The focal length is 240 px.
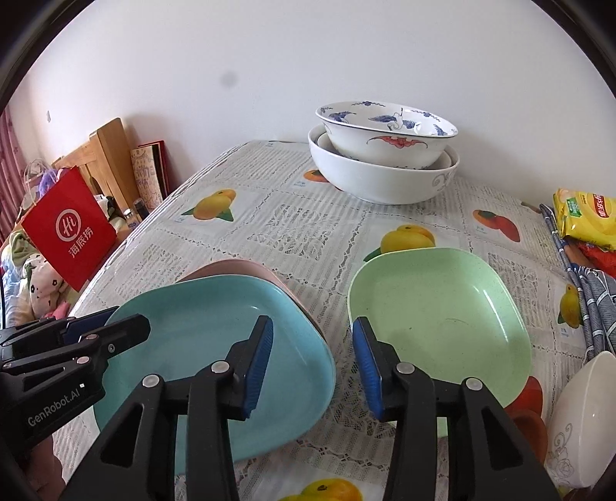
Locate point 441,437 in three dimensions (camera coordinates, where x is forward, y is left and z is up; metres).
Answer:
(0.113, -0.090, -0.121)

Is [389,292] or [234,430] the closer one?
[234,430]

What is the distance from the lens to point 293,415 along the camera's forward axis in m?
0.129

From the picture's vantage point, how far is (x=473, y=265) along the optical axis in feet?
0.594

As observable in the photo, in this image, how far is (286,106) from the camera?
1.246 ft

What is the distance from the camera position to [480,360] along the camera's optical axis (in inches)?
5.75

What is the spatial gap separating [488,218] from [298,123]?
366mm

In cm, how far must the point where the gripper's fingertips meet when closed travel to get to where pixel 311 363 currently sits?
3.4

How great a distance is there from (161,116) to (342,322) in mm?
692

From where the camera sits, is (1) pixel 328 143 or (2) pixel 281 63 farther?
(2) pixel 281 63

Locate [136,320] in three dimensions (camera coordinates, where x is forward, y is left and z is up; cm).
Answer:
(11.9, 11.4, -3.7)

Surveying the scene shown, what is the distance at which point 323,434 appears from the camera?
126 millimetres

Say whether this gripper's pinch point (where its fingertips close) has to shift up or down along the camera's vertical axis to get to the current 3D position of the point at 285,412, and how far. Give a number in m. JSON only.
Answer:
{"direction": "down", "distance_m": 0.060}

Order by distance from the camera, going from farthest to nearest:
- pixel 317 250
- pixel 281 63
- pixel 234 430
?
pixel 281 63 → pixel 317 250 → pixel 234 430

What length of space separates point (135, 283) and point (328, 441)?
0.801ft

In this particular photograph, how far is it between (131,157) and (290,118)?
0.567 metres

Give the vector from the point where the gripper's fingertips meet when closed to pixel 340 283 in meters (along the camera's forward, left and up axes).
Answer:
(0.075, -0.023, 0.019)

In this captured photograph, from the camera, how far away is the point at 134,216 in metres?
0.516

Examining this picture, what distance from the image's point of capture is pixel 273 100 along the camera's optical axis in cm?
37.7

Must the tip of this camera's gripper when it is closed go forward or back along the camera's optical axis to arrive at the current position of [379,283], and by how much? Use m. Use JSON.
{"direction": "forward", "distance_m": 0.060}

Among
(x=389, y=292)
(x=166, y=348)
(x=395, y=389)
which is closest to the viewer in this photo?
(x=395, y=389)

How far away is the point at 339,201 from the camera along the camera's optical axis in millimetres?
284

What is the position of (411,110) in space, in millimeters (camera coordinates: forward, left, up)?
(288, -151, 234)

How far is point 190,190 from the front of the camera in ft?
1.076

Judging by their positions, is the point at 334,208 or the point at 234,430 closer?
the point at 234,430

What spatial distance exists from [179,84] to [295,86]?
320 millimetres

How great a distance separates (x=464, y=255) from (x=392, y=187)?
0.099m
